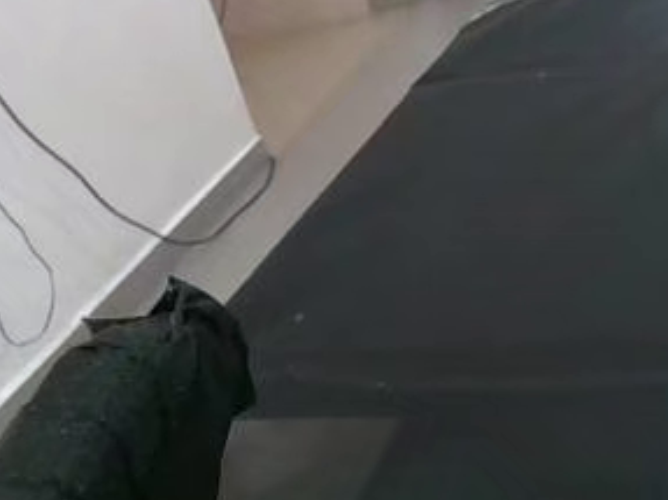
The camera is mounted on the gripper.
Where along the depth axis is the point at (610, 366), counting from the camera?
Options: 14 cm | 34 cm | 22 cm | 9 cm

22 cm

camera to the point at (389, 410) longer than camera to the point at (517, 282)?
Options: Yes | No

No

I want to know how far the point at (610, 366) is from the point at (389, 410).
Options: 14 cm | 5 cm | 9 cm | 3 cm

5 cm

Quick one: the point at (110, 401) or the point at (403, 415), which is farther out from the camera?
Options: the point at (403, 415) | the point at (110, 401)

the point at (403, 415)

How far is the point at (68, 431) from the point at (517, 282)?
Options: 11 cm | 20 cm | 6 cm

20 cm

